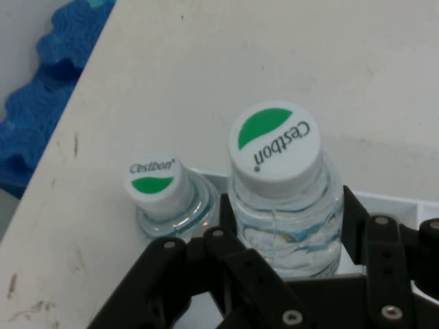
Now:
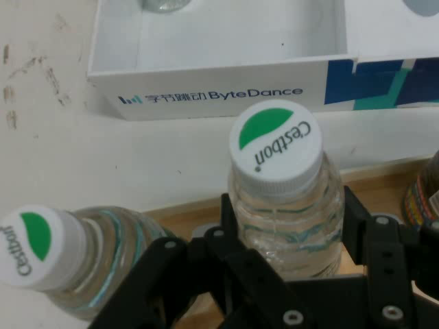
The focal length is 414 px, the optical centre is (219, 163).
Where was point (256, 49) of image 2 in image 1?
out of view
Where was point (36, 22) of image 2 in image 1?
[52, 252]
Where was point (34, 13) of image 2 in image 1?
[53, 238]
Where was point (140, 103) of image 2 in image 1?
out of view
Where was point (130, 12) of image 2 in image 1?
hidden
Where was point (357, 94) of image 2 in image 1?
out of view
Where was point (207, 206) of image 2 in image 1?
out of view
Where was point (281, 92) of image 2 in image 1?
out of view
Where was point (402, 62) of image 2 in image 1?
out of view
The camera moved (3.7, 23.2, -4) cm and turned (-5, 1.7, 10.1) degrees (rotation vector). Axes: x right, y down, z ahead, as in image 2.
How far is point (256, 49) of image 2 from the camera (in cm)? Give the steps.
Match in image 1: out of view, so can't triangulate
Depth ≈ 39.1 cm
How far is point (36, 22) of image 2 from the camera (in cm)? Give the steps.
Match in image 1: (52, 252)
Lens distortion: small
Corrected for the turn = (52, 252) rotated by (5, -1.7, -10.1) degrees = (56, 244)
Shift in y = 244 - 22 = 222 px
Pixels from centre = 244 - 163 = 81 px
Depth = (focal length * move down - pixels from centre * move ahead) / shift = (414 * 23.2 - 81 * (-4)) / 222 = (9604.8 - (-324)) / 222 = 9928.8 / 222 = 44.7 cm
